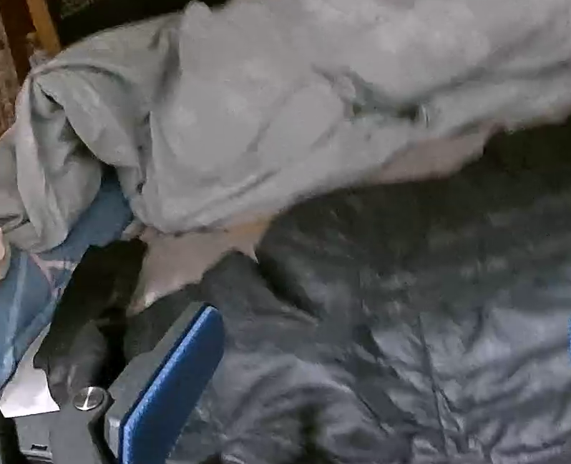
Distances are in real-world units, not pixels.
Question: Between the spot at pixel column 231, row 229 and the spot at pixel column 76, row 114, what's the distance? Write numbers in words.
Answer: twenty-six centimetres

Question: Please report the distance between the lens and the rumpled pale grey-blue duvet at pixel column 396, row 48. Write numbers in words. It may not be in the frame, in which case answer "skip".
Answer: forty-six centimetres

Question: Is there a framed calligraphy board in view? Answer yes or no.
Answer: no

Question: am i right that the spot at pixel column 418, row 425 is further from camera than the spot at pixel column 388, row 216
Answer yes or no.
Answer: no

